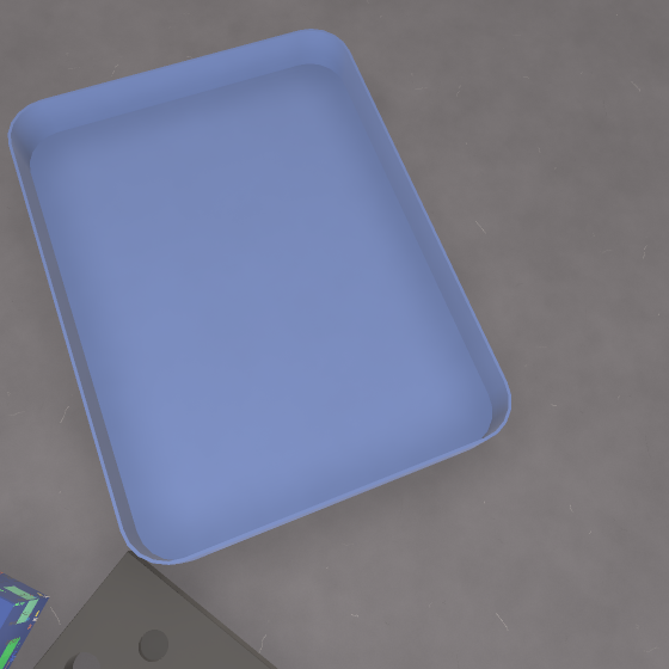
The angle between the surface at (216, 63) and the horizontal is 90°.
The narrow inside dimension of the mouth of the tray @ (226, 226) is 27.9 cm.
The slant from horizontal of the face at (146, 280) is 0°.
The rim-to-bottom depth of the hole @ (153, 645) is 0.7 cm.
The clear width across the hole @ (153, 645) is 1.9 cm.
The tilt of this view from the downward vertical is 18°.
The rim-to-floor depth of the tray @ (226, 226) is 4.0 cm.
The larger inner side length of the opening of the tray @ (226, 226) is 36.6 cm.
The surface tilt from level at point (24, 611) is 90°.
